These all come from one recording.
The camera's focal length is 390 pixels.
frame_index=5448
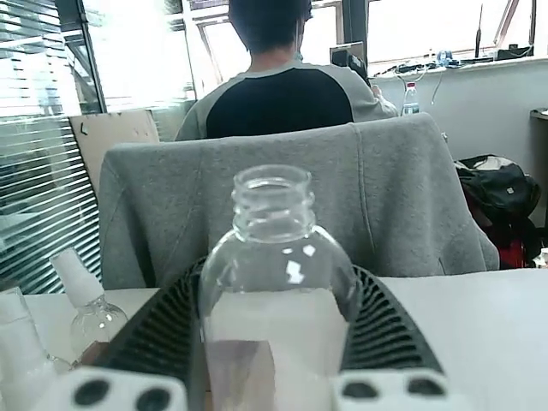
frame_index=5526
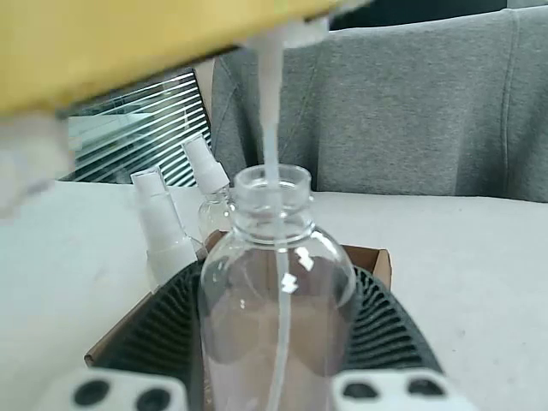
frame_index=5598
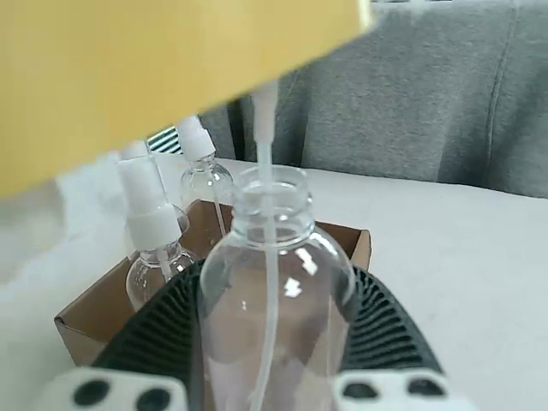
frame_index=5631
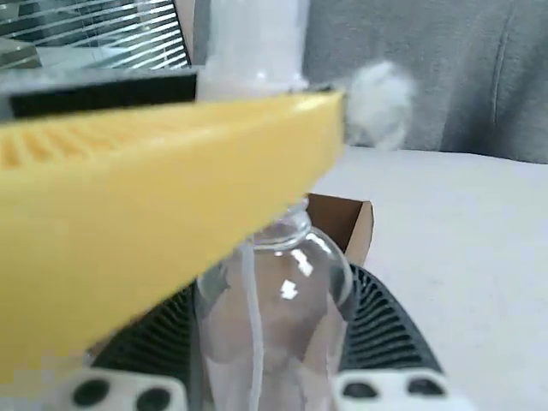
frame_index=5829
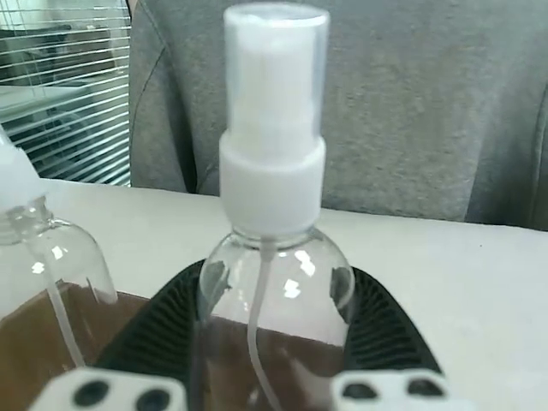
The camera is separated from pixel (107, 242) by 0.316 metres.
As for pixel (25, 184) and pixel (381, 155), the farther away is pixel (381, 155).
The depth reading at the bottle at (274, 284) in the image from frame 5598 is 0.101 metres.
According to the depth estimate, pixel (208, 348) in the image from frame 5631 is 0.098 metres from the camera.
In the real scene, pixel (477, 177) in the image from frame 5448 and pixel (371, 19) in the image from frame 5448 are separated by 1.339 metres, point to point.
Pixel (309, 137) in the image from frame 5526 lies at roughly 0.512 metres from the camera.
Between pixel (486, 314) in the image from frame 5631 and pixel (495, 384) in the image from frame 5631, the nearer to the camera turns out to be pixel (495, 384) in the image from frame 5631.
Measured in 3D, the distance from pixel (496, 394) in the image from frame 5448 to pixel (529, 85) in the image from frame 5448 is 2.390 metres.
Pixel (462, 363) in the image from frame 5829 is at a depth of 0.187 metres.
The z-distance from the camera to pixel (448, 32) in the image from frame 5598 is 0.401 metres.
